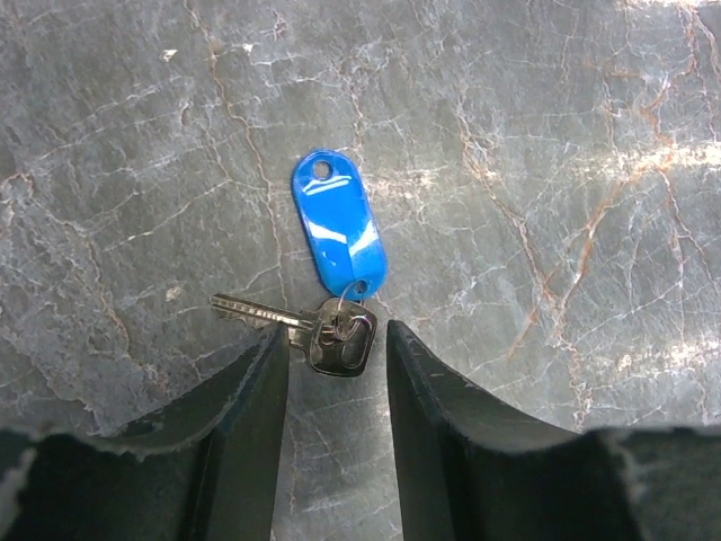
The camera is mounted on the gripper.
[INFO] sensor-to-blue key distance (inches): 6
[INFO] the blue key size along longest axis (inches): 2
